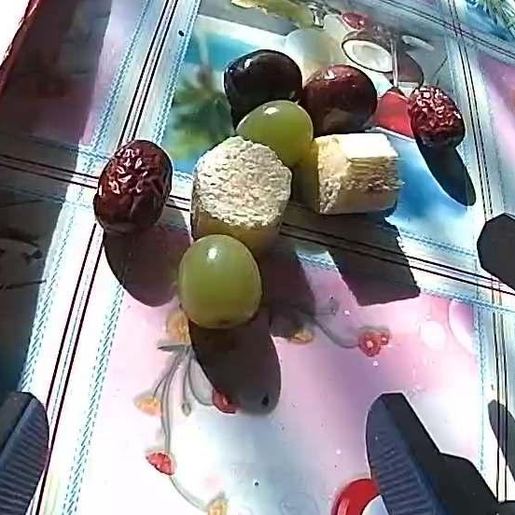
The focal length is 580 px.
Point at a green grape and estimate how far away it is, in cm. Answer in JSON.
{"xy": [217, 270], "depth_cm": 15.1}
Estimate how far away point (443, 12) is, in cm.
27.0
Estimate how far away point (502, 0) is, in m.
0.298
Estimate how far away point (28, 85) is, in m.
0.188
